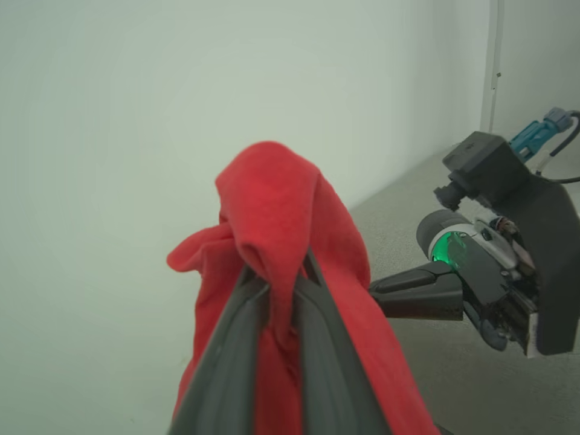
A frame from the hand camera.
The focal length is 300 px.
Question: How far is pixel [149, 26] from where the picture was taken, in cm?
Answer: I'd say 41.6cm.

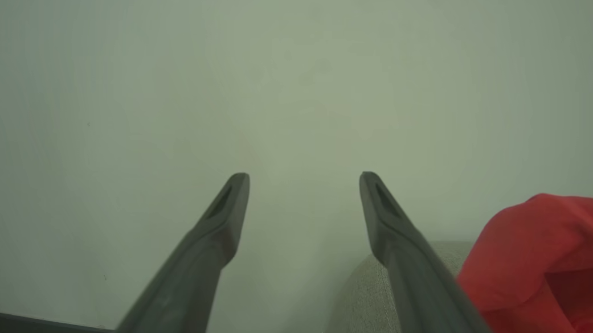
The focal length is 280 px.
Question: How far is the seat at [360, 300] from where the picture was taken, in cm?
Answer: I'd say 27.9cm.

